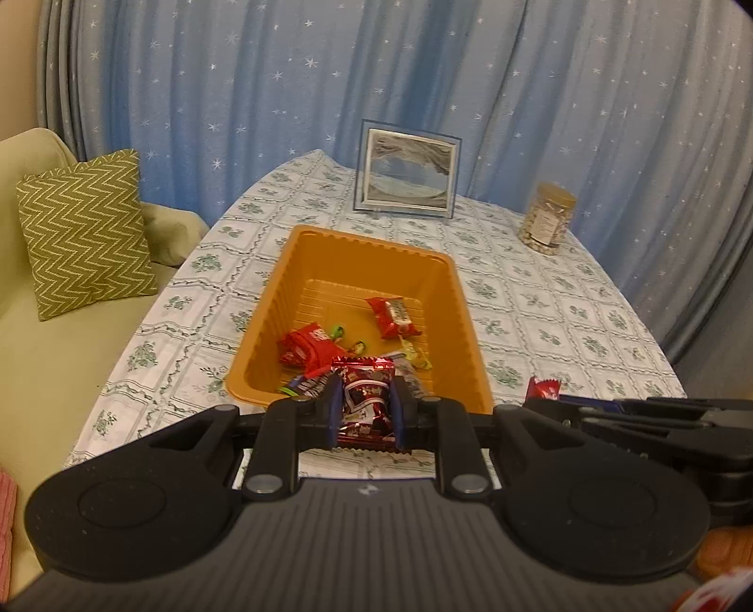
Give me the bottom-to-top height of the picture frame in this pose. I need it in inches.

Roughly 6.1 inches.

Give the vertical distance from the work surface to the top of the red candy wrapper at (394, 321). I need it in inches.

Roughly 1.3 inches.

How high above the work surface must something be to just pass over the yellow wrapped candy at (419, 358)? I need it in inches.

Roughly 1.0 inches.

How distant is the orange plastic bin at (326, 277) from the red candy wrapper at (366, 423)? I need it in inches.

Roughly 13.4 inches.

